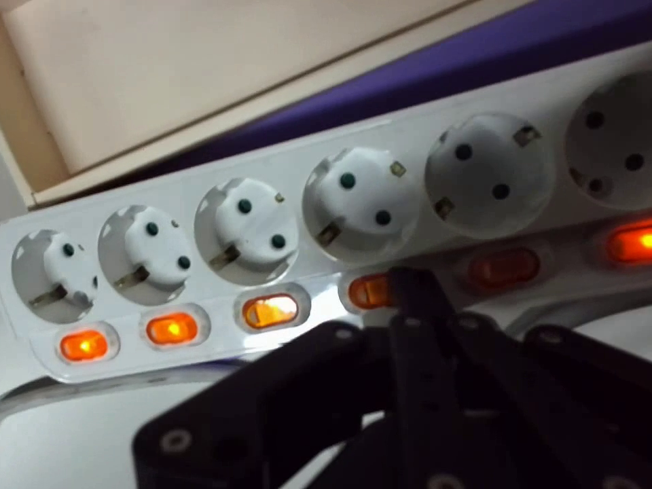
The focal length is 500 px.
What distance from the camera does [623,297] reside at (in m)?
0.162

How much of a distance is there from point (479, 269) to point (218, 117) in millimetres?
107

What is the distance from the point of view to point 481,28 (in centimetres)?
17.7

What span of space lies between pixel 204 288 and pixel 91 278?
5.6 centimetres

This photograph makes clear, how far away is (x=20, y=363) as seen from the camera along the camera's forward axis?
0.259m

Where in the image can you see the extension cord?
(310,266)

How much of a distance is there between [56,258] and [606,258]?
20.8 centimetres

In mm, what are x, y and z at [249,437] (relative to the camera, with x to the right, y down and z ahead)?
(-14, 34, 88)

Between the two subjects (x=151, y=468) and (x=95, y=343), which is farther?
(x=95, y=343)

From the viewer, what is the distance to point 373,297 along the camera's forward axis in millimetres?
176

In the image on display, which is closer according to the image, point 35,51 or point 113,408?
point 35,51

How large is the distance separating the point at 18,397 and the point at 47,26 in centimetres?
18.1

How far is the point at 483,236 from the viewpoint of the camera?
0.163 meters

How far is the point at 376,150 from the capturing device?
165 millimetres

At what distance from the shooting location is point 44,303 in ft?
0.684

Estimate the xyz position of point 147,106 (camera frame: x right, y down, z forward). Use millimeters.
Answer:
(-76, -59, 213)

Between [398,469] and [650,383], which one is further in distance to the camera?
[650,383]

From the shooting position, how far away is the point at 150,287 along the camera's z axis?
0.203 metres
